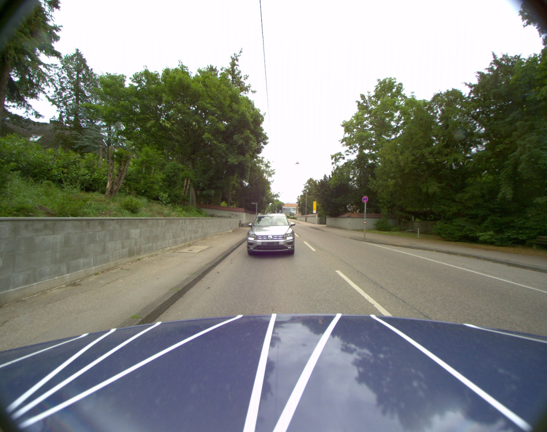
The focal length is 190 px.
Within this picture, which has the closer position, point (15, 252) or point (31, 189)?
point (15, 252)

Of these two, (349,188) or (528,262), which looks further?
(349,188)

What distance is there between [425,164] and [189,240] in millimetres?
15046

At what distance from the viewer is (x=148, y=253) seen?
5949mm

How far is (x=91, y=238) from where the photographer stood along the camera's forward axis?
13.4ft

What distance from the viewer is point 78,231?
12.5 feet

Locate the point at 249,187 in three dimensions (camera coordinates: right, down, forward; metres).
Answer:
(-3.41, -4.18, 26.24)

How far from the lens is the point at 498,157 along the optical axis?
11156 millimetres

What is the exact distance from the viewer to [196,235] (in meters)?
9.58

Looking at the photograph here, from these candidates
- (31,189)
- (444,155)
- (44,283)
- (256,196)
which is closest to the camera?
(44,283)

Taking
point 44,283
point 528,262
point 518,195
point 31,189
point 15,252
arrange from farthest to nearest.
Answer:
1. point 518,195
2. point 528,262
3. point 31,189
4. point 44,283
5. point 15,252

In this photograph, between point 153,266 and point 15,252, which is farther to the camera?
point 153,266

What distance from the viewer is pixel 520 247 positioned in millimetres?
10052

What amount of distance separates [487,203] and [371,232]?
8.58 metres

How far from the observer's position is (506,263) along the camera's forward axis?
7.03 metres

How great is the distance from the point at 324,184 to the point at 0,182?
2606 centimetres

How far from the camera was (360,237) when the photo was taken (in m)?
15.7

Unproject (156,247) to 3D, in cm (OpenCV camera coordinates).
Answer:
(-393, 99, 641)

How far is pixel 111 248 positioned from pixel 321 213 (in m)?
39.3

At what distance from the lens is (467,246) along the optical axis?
1078 cm

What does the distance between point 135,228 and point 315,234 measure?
1431 centimetres

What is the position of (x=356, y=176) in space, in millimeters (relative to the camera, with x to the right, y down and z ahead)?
(9430, -4819, 22065)

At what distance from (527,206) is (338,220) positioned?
15.8m
